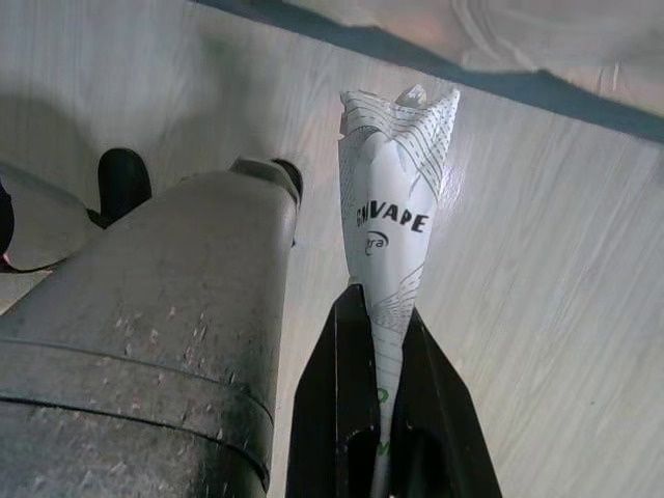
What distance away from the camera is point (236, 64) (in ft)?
1.839

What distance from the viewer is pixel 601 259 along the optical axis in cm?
65.0

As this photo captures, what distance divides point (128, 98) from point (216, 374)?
0.583 metres

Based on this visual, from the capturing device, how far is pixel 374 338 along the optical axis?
77 mm

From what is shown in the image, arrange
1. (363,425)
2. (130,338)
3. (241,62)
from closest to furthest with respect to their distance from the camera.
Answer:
(363,425) < (130,338) < (241,62)

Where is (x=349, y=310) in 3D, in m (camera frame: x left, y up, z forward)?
(-0.003, -0.013, 0.081)

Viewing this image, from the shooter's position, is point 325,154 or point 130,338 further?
point 325,154

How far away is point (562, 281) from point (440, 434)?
691 mm

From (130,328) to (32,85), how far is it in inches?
25.25

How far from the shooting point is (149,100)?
57.3 cm

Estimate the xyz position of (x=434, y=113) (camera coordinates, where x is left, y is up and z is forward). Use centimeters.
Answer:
(-2.3, 2.8, 9.3)

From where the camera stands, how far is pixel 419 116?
93mm

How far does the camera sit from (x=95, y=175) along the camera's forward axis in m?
0.596

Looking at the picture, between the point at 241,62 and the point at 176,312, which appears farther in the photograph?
the point at 241,62

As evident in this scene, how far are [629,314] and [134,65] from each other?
826mm

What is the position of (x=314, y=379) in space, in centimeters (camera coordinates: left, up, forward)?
(0.3, -2.3, 7.2)

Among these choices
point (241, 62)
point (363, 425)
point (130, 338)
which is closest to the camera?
point (363, 425)

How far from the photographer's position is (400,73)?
558 mm

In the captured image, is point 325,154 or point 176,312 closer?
point 176,312

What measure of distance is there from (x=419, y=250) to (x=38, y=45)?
0.685 m

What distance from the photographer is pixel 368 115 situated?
0.106 metres

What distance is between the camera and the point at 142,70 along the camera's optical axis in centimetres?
56.6
